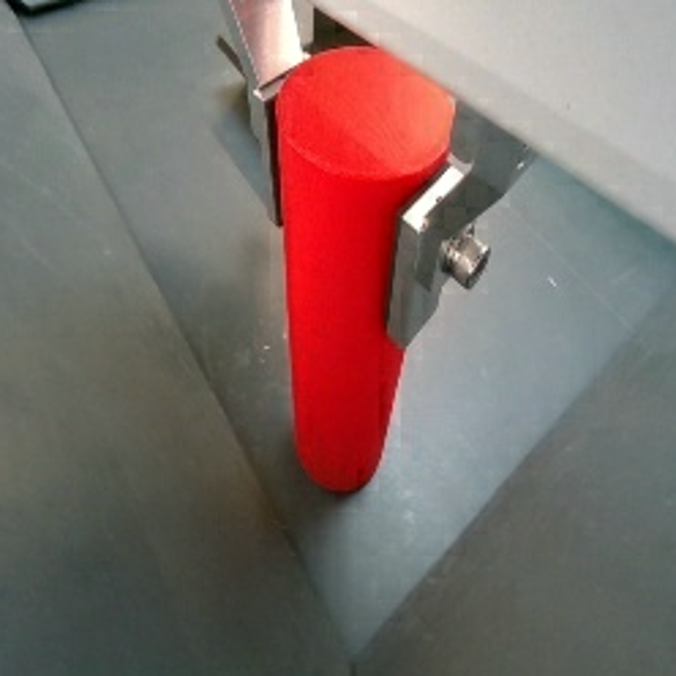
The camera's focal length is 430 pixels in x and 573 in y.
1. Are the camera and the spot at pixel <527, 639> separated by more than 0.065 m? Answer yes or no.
yes
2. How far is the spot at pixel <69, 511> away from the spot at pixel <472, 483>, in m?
0.191
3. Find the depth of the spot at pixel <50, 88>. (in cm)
33.0
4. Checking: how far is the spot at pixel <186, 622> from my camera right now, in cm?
14.4
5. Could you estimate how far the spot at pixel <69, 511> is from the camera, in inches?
5.5
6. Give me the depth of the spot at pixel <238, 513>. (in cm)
19.1
